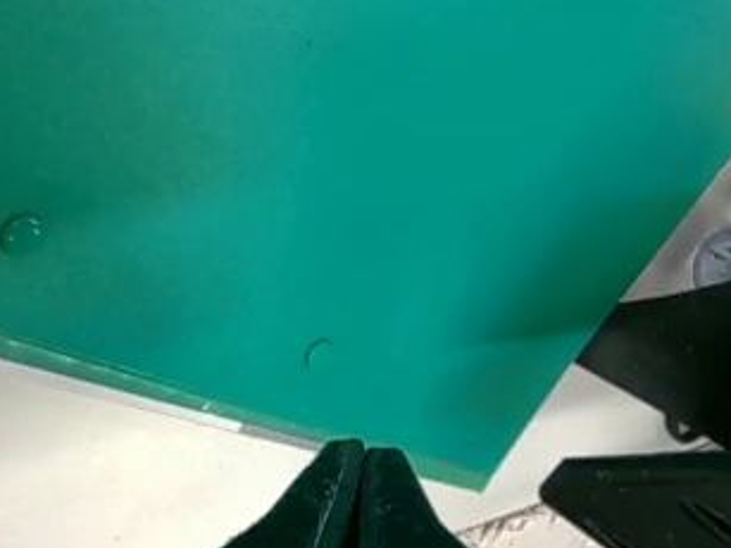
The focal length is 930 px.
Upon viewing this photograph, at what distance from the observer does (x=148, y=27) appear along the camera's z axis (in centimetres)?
16.7

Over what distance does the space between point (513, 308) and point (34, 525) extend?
0.480 ft

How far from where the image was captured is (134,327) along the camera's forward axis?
0.196 metres

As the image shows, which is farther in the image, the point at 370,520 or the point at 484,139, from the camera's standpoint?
the point at 484,139

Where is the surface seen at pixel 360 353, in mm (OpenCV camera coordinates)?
(-1, 21, 247)

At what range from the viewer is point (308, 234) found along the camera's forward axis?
0.214m

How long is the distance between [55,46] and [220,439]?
12.1 cm

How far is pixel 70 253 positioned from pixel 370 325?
0.288 feet

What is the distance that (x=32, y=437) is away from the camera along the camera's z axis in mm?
208

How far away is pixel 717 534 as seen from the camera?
0.226 m

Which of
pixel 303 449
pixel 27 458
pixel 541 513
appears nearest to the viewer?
pixel 27 458

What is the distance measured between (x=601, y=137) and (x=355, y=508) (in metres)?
0.181

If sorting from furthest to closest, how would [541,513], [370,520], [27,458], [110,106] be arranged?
[541,513] → [27,458] → [110,106] → [370,520]

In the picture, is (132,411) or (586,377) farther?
(586,377)

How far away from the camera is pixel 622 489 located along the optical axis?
228 millimetres

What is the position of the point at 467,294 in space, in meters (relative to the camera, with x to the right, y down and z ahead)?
(0.029, 0.006, 0.263)

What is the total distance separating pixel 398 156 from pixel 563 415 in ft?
0.596

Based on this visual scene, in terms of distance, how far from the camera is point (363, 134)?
209 mm

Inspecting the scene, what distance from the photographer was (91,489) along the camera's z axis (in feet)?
0.749

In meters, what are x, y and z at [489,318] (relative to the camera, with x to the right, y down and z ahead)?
(0.037, 0.013, 0.275)

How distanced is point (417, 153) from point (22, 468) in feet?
0.382

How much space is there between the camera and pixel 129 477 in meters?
0.234

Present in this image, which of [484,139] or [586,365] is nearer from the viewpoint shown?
[484,139]
